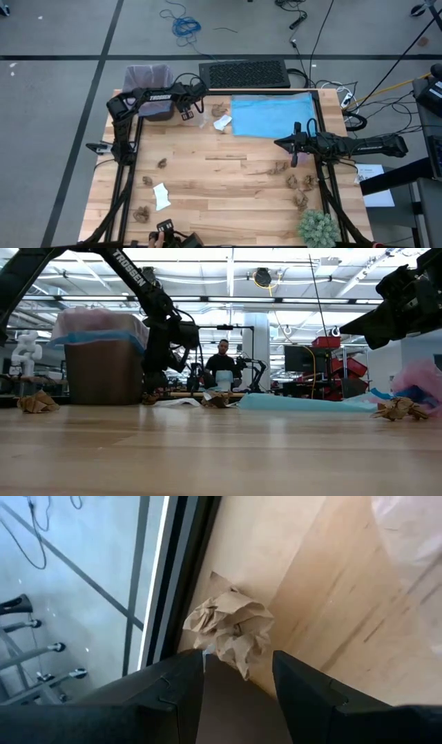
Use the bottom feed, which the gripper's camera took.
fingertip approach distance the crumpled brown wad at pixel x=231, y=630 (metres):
0.018
